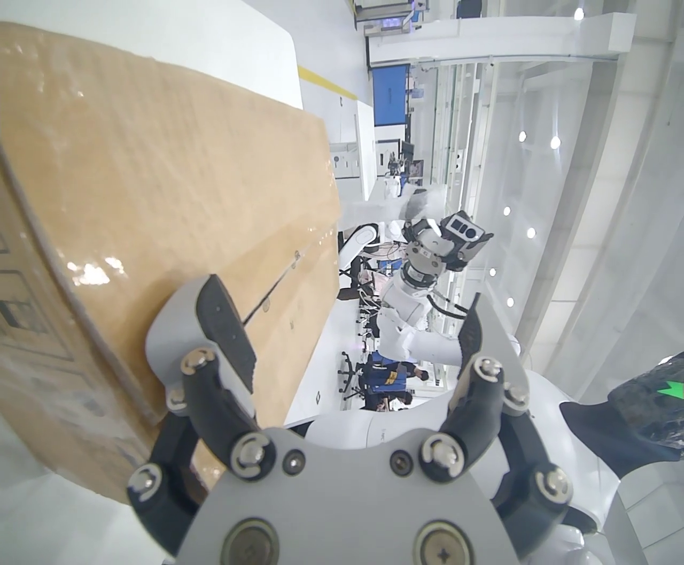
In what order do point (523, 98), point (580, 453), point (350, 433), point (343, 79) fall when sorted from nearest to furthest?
point (580, 453) → point (350, 433) → point (343, 79) → point (523, 98)

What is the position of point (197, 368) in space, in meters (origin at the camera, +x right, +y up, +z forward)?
(-0.044, -0.025, 0.073)

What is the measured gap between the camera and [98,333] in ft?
0.24

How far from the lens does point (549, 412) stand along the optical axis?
455mm

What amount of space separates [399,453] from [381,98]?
6.87m

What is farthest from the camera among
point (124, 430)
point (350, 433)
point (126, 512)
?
point (350, 433)

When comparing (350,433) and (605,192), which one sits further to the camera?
(605,192)

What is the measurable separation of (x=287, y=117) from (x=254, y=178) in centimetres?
7.9

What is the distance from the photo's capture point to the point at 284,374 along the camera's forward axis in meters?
0.20

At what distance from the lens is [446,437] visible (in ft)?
0.20

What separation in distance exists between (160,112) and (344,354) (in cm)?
431.6

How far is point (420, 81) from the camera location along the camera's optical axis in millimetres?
5533

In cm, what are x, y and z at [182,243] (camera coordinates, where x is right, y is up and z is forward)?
(-7.0, 1.6, 10.5)

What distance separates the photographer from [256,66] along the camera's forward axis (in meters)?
0.42

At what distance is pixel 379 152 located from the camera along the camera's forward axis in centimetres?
274.5

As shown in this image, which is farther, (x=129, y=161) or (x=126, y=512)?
(x=126, y=512)

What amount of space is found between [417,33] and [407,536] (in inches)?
263.64

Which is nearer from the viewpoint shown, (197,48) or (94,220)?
(94,220)

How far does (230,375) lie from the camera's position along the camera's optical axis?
7.9cm

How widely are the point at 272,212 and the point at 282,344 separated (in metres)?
0.10

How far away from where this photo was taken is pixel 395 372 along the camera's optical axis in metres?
3.88

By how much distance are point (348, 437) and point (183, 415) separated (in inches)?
24.77

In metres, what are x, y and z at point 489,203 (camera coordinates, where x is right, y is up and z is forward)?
(3.426, 1.933, 6.164)
